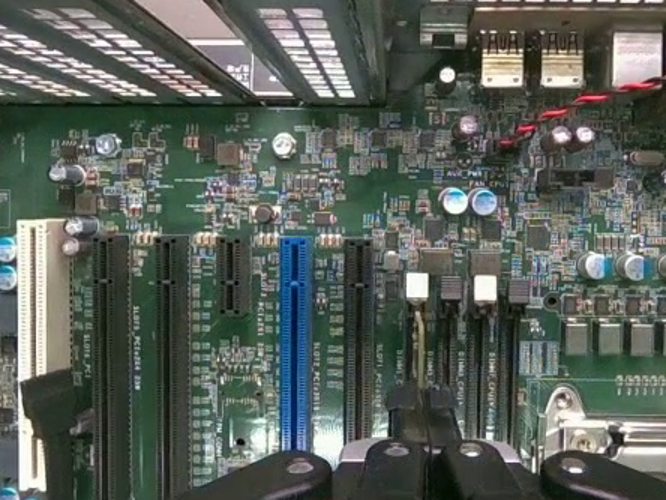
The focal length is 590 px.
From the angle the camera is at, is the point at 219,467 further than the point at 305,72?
Yes

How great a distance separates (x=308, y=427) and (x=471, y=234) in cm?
8.2

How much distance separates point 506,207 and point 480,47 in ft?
0.17

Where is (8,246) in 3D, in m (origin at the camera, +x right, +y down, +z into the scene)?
(-0.103, -0.001, 0.198)

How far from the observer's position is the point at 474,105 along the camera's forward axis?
0.609 ft

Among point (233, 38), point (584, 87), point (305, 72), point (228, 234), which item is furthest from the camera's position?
point (228, 234)

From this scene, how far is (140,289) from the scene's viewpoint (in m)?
0.20

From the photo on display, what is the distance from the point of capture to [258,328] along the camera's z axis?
0.20m

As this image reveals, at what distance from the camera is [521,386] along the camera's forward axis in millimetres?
191

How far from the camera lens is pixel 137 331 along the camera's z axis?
0.671 ft

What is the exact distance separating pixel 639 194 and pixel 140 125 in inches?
6.51

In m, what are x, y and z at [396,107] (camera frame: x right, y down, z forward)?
(0.021, -0.046, 0.190)

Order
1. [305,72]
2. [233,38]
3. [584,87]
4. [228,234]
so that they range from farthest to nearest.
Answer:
1. [228,234]
2. [584,87]
3. [305,72]
4. [233,38]

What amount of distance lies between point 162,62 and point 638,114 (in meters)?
0.14

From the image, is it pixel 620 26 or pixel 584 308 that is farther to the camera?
pixel 584 308

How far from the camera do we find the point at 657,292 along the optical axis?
18.4 centimetres

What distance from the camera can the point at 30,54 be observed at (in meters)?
0.14

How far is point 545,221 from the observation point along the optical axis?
0.19 meters

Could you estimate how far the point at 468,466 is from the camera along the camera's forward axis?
0.10m

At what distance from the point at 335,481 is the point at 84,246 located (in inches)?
5.07

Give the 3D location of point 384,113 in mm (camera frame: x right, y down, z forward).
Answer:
(17, -45, 190)

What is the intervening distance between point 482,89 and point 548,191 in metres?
0.04

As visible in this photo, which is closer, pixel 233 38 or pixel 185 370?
pixel 233 38
